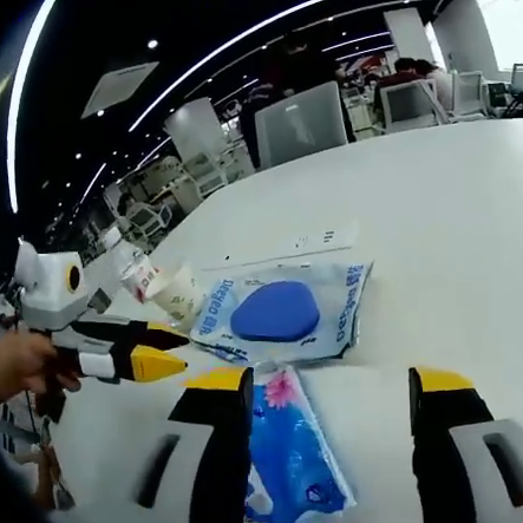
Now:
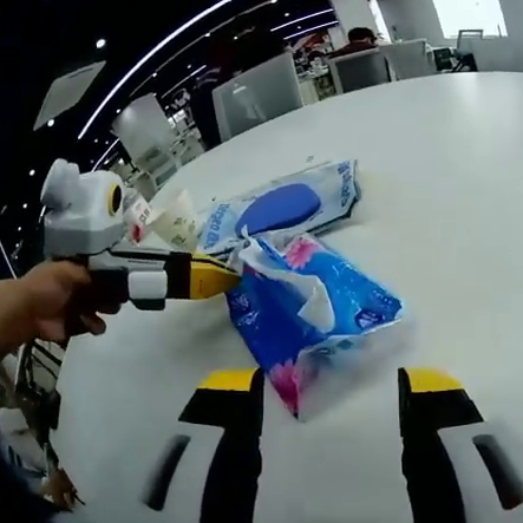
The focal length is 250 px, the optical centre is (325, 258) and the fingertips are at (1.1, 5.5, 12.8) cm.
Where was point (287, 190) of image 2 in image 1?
[288, 289]
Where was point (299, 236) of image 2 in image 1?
[283, 368]
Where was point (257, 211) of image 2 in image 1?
[254, 309]
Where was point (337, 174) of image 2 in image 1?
[344, 285]
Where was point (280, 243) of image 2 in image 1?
[264, 366]
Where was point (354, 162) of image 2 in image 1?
[368, 269]
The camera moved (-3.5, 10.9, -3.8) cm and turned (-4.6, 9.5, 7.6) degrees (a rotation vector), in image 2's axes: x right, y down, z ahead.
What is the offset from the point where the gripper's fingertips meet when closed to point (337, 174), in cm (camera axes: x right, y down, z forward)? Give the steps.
Same point in image 1: (344, 285)
Lens distortion: small
Corrected for the turn = (344, 285) rotated by (4.6, -9.5, -7.6) degrees = (305, 265)
Parallax in y = 265 - 174 = 91 px
Pixels from centre = 265 - 258 = 7 px
Depth = (focal length * move down - pixels from centre * move ahead) / parallax = (250 * 10.9 - 7 * (-3.8)) / 91 = (2725 - (-26.6)) / 91 = 2751.6 / 91 = 30.2 cm
Right of the camera ~ 1.4 cm
Down from the camera ~ -10.7 cm
From the fingertips = (right, down, depth) - fingertips = (1.4, -10.7, 30.2) - (1.1, 5.5, 12.8) = (0.3, -16.2, 17.4) cm
Would the fingertips close on that exact spot? no
